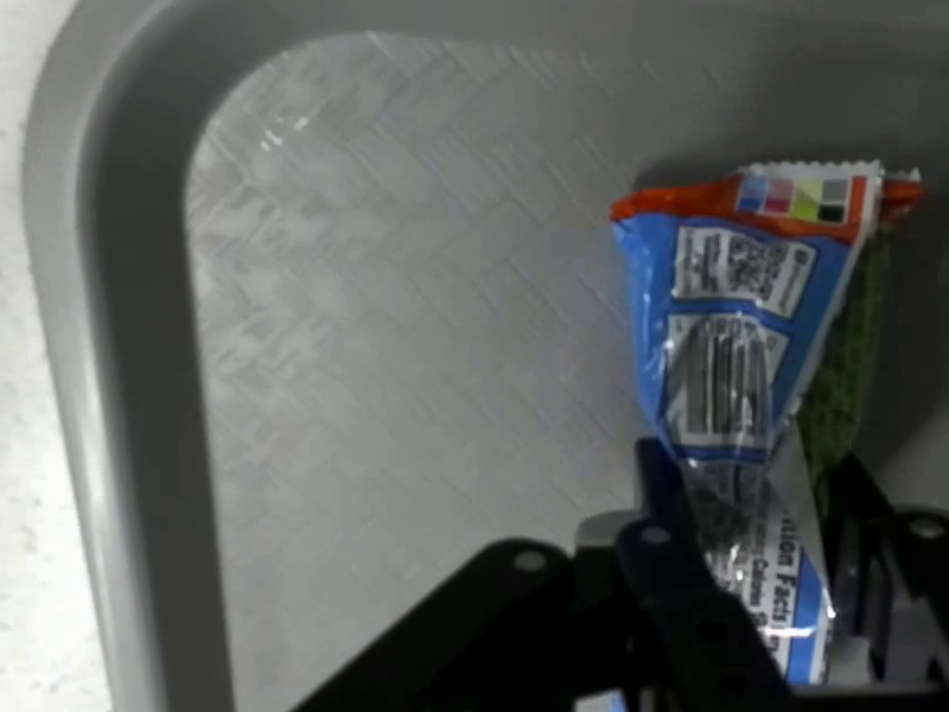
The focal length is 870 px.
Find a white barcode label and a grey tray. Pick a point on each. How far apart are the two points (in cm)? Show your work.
White barcode label: at (732, 266), depth ≈ 14.3 cm
Grey tray: at (325, 260), depth ≈ 16.2 cm
Gap across the image ≈ 7.3 cm
Depth gap = 16.2 - 14.3 = 1.9 cm
Straight-line distance = √(gap across the image² + depth gap²) = √(7.3² + 1.9²) = 7.5 cm
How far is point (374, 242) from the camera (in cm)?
16.1
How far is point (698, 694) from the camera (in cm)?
8.4
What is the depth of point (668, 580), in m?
0.112
